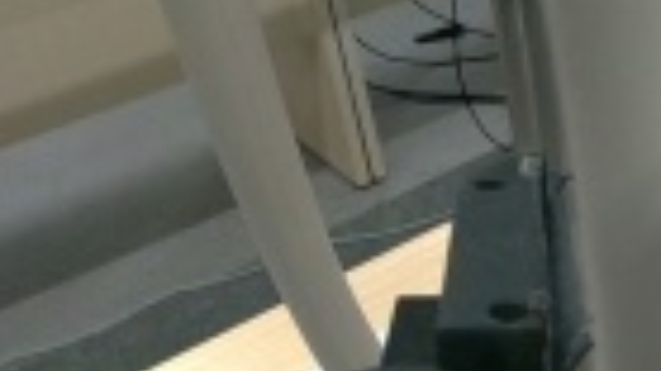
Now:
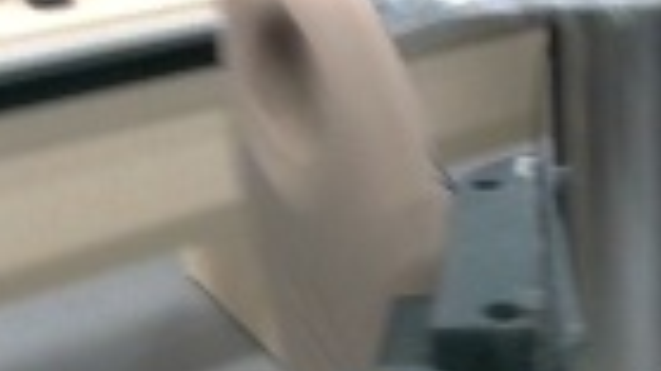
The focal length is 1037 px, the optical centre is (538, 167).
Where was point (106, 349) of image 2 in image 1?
[176, 176]
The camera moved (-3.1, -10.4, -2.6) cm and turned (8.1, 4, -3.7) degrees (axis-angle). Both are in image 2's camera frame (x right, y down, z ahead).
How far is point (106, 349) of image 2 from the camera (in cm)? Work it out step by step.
In image 1: (176, 176)
Lens distortion: small
Corrected for the turn = (176, 176) rotated by (-8.1, -4, 3.7) degrees = (84, 299)
Shift in y = 299 - 349 = -50 px
Pixels from centre = 299 - 167 = 132 px
Depth = (focal length × move down - pixels from centre × move ahead) / shift = (1037 × (-10.4) - 132 × (-2.6)) / (-50) = (-10784.8 - (-343.2)) / (-50) = -10441.6 / (-50) = 208.8 cm
